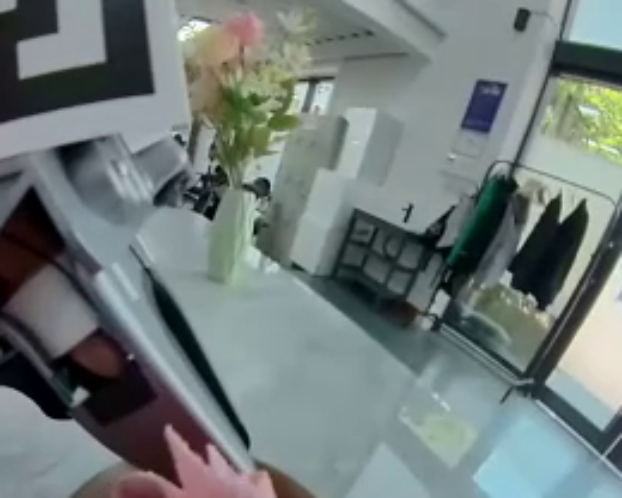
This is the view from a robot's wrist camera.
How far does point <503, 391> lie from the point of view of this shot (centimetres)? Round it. It's about 238 centimetres away.
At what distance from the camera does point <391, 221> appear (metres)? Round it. Maybe 3.53 metres.
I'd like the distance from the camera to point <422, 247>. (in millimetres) 3159 millimetres from the camera.
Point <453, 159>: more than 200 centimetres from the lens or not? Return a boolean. true
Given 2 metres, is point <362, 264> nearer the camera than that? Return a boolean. false
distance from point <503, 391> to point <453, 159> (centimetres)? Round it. Best guess: 189 centimetres.
